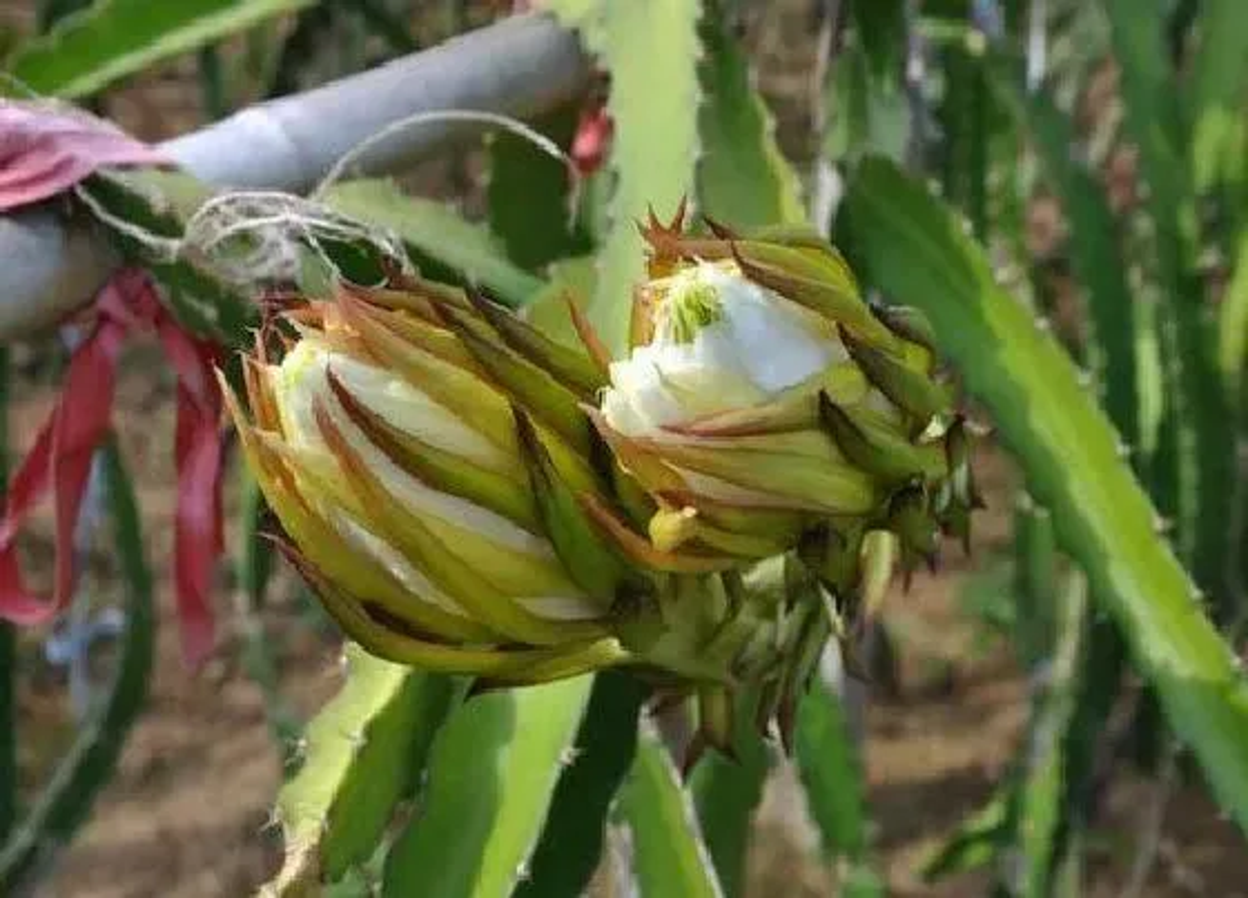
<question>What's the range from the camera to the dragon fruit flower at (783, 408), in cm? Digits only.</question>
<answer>76.7</answer>
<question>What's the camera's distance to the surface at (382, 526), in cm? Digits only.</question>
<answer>75.2</answer>
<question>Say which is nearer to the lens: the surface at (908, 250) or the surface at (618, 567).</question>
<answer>surface at (618, 567)</answer>
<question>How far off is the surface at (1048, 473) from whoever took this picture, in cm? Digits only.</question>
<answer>102.0</answer>
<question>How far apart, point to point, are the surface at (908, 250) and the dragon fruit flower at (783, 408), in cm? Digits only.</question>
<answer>33.7</answer>
